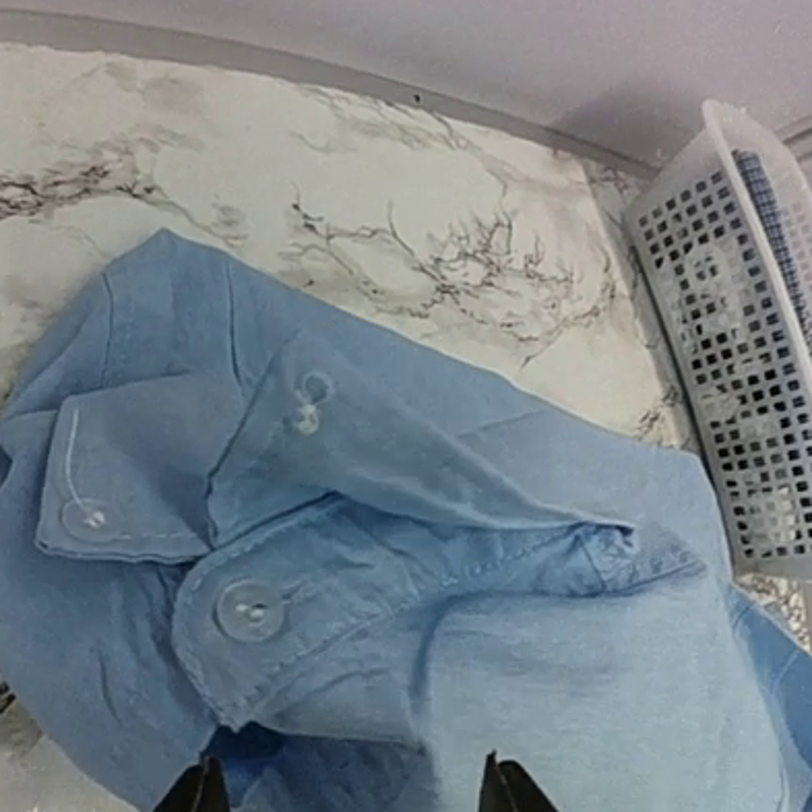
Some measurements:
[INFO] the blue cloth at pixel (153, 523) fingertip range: 8.6 cm.
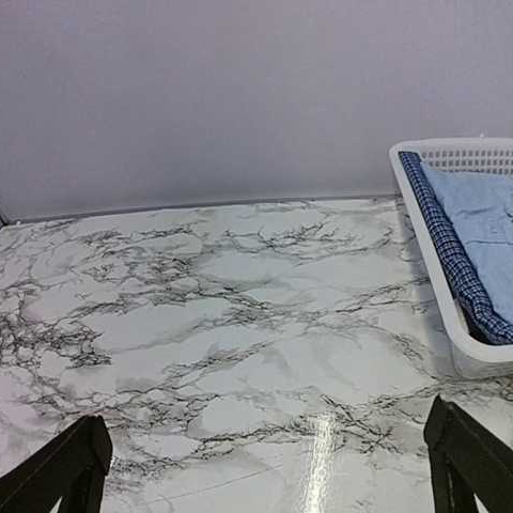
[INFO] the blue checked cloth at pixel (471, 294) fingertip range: 26.3 cm.
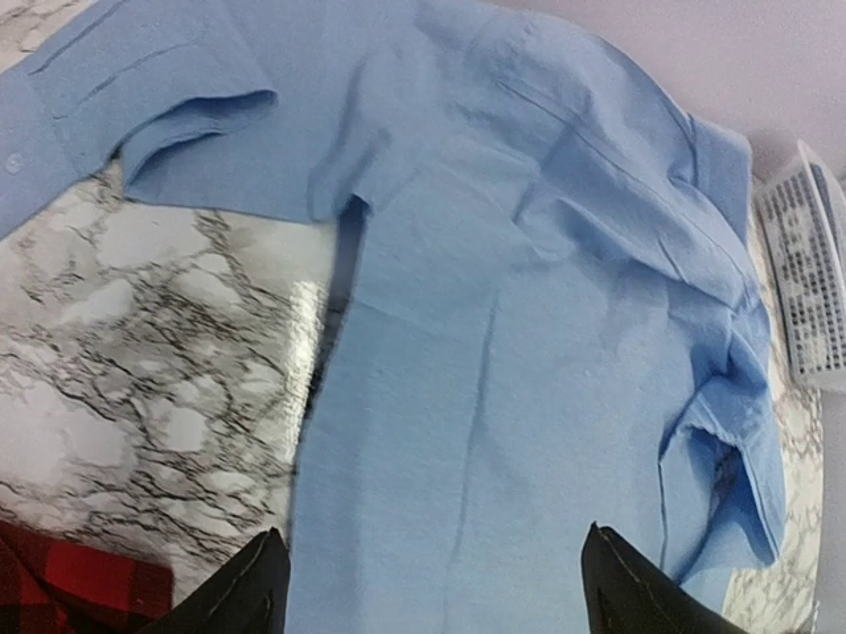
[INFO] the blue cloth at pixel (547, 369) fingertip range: 19.6 cm.
